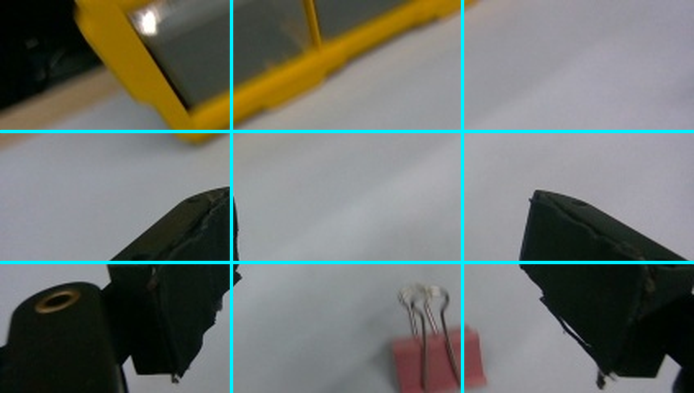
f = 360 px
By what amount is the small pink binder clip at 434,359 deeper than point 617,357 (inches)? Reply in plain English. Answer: The camera's distance to the small pink binder clip at 434,359 is greater than its distance to point 617,357 by 4.0 inches.
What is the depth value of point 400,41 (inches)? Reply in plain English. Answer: The camera sees point 400,41 at a depth of 13.2 inches.
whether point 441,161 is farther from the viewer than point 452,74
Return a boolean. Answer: false
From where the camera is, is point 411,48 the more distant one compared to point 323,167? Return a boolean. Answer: true
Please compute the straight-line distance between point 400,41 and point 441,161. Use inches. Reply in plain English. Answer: Going straight from point 400,41 to point 441,161 covers 5.8 inches.
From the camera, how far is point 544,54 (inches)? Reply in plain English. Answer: Along the camera's viewing axis, point 544,54 is 12.0 inches out.
